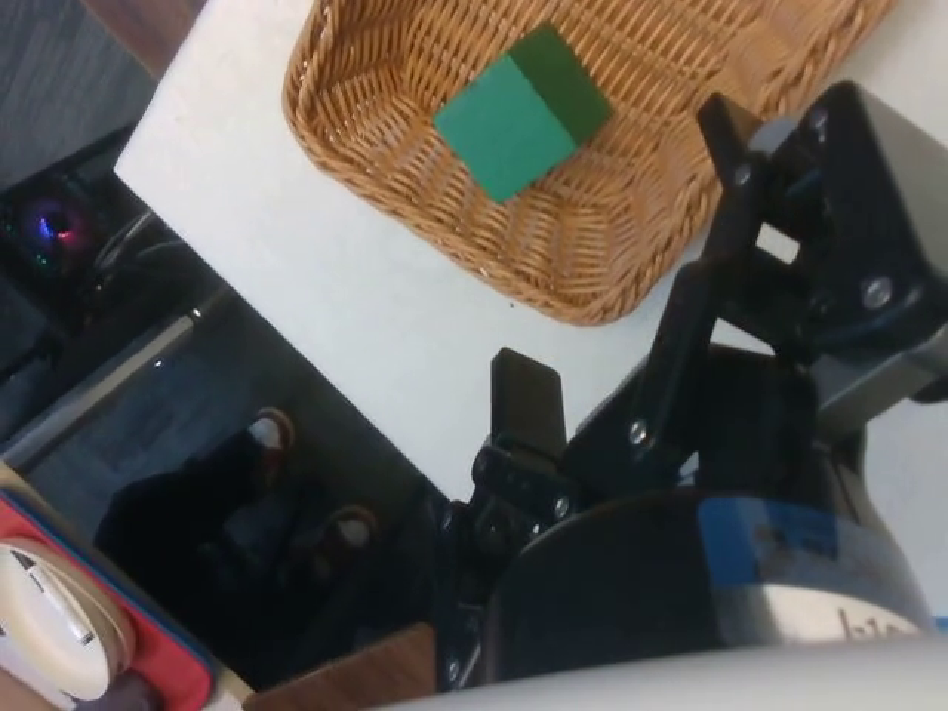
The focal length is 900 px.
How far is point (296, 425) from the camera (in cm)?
195.2
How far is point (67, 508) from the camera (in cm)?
259.3
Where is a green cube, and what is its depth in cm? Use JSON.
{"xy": [520, 114], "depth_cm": 37.6}
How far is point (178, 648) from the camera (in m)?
1.088
